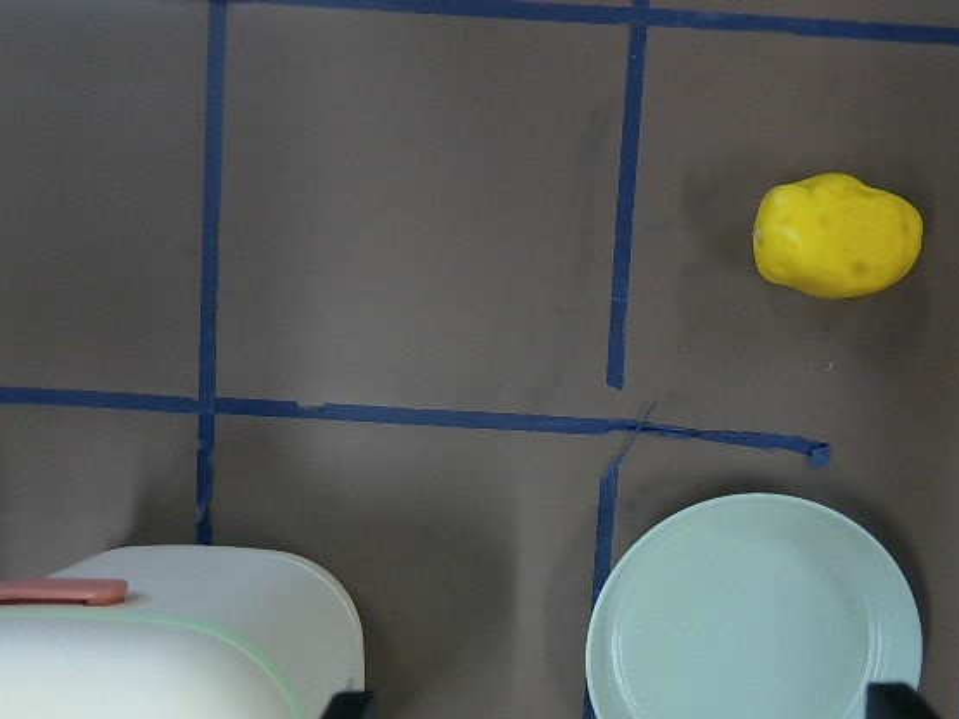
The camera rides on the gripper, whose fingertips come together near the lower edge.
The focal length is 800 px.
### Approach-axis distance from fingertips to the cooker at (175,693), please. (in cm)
14.5

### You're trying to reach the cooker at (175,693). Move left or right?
left

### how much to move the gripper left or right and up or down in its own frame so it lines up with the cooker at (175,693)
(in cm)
16.0 left and 6.3 down

